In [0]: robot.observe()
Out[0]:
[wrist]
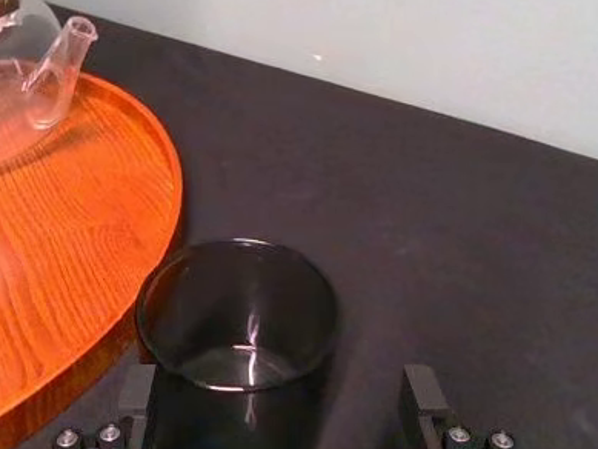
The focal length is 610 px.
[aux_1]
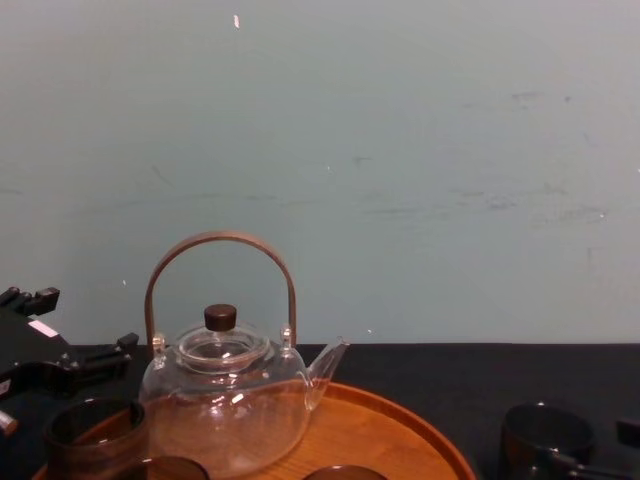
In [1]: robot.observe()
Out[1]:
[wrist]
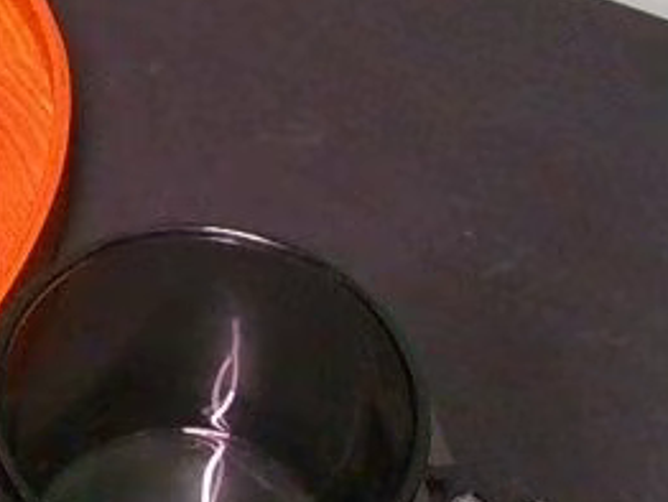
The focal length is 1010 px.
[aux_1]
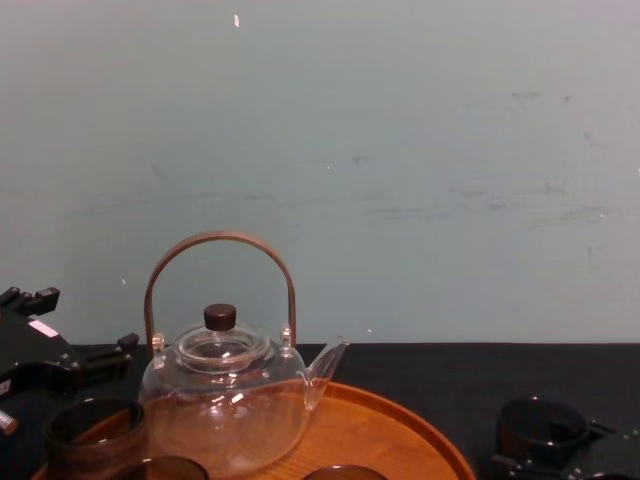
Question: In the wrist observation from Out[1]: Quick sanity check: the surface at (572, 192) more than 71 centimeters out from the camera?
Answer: no

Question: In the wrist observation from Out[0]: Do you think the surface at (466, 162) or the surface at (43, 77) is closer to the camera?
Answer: the surface at (43, 77)

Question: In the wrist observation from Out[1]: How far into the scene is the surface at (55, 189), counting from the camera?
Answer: ~23.9 centimeters

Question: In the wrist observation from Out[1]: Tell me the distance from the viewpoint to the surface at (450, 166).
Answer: ~29.0 centimeters

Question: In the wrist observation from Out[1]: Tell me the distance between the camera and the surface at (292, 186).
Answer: ~27.4 centimeters

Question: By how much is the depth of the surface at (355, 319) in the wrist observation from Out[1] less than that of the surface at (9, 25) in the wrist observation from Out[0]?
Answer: 12.1 centimeters

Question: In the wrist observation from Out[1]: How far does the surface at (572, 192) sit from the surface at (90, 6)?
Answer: ~16.1 centimeters

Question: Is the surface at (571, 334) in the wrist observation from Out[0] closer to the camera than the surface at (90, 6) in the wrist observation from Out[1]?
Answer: yes

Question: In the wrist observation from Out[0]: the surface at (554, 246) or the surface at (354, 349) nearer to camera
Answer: the surface at (354, 349)

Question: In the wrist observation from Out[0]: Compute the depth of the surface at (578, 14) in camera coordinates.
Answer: ~36.0 centimeters

